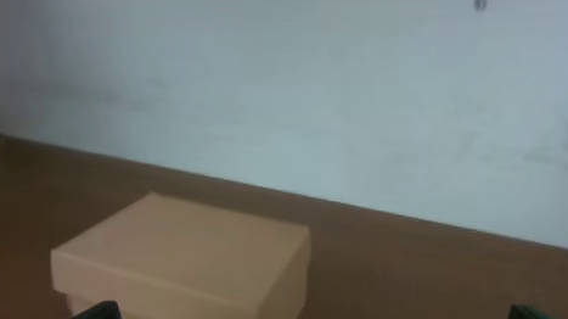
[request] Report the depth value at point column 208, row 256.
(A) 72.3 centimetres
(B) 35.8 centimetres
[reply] B
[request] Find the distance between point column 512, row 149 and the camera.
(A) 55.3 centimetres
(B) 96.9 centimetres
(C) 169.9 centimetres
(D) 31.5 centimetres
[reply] A
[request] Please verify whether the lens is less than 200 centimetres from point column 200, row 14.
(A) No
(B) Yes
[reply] B
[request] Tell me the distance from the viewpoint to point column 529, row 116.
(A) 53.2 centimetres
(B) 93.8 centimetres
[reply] A
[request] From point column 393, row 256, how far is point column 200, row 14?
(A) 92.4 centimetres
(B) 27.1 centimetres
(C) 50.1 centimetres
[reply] C
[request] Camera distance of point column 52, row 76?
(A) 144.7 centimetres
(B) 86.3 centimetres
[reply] B
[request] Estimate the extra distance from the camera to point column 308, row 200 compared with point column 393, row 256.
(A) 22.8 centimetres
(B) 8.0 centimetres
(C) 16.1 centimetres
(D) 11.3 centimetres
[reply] C
